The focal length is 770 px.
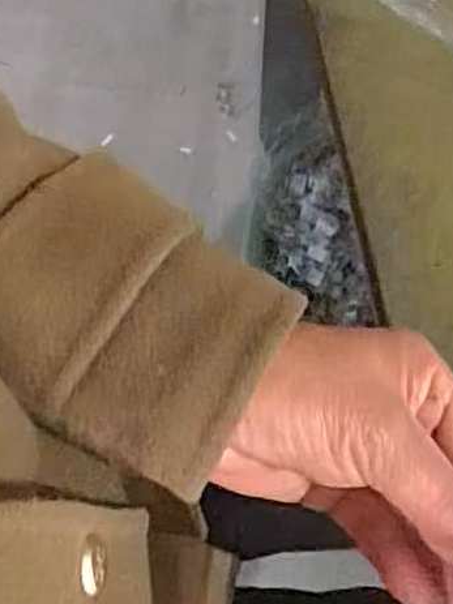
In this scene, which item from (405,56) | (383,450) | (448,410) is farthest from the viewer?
(405,56)

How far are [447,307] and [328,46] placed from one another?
16.4cm

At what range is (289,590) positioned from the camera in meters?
0.607

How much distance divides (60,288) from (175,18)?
1.143m

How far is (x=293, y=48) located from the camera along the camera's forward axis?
2.918 feet

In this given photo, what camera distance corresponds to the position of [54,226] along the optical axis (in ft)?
0.852

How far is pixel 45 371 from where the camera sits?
26.3 cm

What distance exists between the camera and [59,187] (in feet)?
0.899

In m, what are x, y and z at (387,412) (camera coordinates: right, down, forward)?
(0.052, 0.035, 0.255)

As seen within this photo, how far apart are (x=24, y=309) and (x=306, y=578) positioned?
0.420m

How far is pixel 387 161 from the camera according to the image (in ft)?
1.310

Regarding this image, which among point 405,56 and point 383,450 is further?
point 405,56

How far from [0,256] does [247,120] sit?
96.8cm

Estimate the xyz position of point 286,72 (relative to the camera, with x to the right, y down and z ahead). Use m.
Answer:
(0.074, -0.282, 0.916)

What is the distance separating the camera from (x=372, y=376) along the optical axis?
26.3 centimetres

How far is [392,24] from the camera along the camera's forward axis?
0.422 metres

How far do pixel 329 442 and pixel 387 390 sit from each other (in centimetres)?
2.9

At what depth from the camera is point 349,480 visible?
256 mm

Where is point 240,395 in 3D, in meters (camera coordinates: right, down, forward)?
(0.005, 0.028, 0.249)

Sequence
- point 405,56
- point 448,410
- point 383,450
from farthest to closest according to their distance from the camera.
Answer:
point 405,56
point 448,410
point 383,450

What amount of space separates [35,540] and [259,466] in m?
0.091
